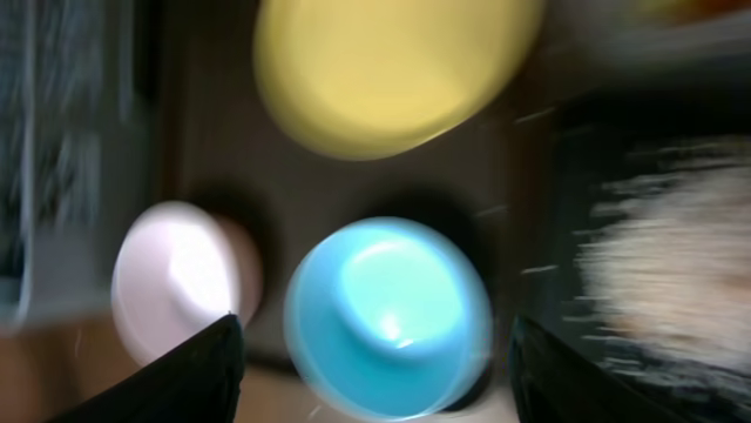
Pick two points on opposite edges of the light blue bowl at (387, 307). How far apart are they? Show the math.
Actual size ≈ 13.8 cm
Edges: (285, 318), (489, 318)
Size in pixels = 489 − 285 = 204 px
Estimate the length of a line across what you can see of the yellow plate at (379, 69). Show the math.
Actual size ≈ 18.8 cm
Edges: (258, 79), (508, 79)
Size in pixels = 508 − 258 = 250 px
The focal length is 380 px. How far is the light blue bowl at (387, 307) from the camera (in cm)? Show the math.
Depth = focal length × actual size / size in pixels = 380 × 13.8 / 204 = 25.7 cm
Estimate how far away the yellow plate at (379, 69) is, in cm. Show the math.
Depth = focal length × actual size / size in pixels = 380 × 18.8 / 250 = 28.6 cm
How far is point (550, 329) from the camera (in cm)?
24.5
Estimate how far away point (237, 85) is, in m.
0.32
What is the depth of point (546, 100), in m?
0.24
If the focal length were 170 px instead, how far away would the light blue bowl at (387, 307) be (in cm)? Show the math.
Depth = focal length × actual size / size in pixels = 170 × 13.8 / 204 = 11.5 cm
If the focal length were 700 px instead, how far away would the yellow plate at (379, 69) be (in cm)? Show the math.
Depth = focal length × actual size / size in pixels = 700 × 18.8 / 250 = 52.6 cm
